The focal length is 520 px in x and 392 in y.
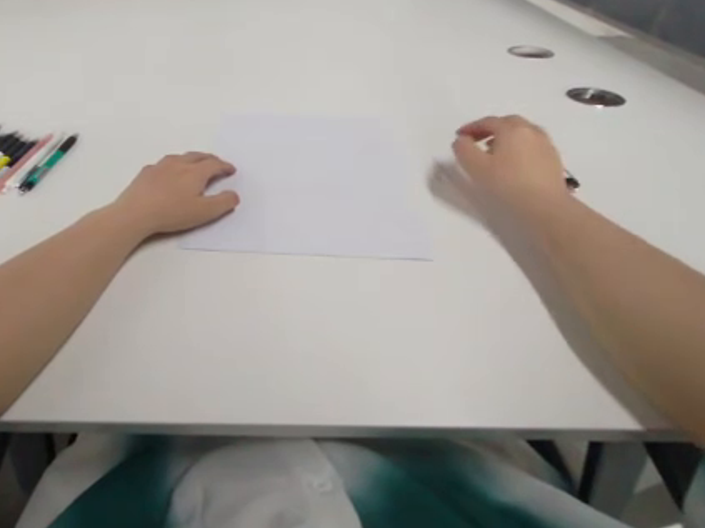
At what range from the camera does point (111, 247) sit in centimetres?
37.0

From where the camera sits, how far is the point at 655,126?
0.712 meters

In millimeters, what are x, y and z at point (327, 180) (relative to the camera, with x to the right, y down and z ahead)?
(-25, -112, 519)

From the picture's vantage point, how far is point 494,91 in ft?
2.463

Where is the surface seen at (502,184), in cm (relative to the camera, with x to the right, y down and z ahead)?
(11.9, -9.1, 45.8)

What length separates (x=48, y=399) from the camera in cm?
43.0

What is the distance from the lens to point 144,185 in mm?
418

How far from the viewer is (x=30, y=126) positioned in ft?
1.807

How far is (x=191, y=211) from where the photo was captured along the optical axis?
43.3cm

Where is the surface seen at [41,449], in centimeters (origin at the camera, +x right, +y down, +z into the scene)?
(-30.8, 24.0, 52.3)

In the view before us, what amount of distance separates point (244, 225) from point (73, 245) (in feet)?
0.517

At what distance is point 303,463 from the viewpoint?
1.186 ft

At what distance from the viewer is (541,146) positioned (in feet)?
1.561
